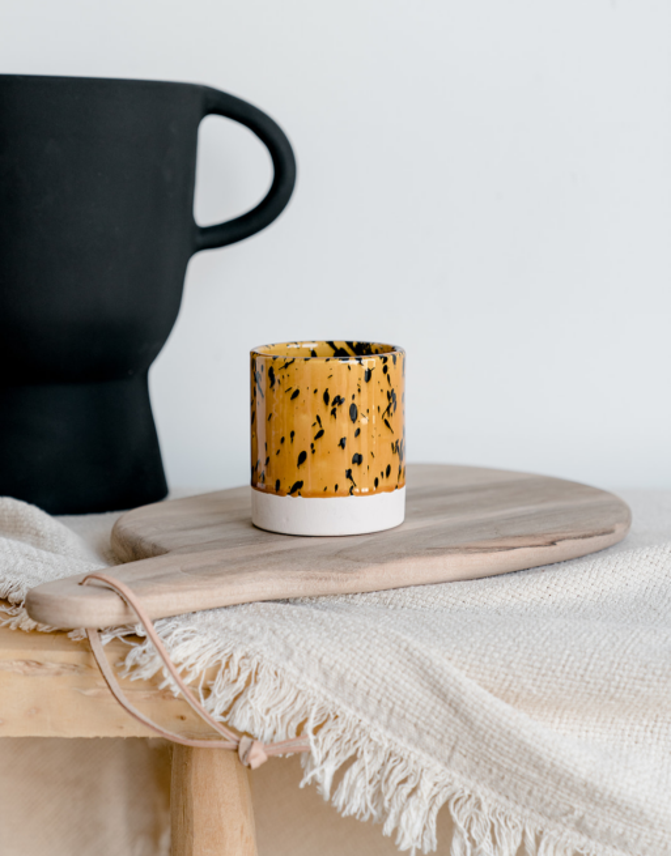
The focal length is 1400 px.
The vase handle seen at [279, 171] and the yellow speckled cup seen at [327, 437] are 258 millimetres apart.
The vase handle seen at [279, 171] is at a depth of 903 millimetres.
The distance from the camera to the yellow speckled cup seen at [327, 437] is 713 millimetres.
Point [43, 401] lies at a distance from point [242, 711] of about 327 millimetres.
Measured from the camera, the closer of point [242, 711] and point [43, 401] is point [242, 711].
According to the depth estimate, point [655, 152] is 1049 millimetres from the camera.
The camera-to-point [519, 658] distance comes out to 617 millimetres.
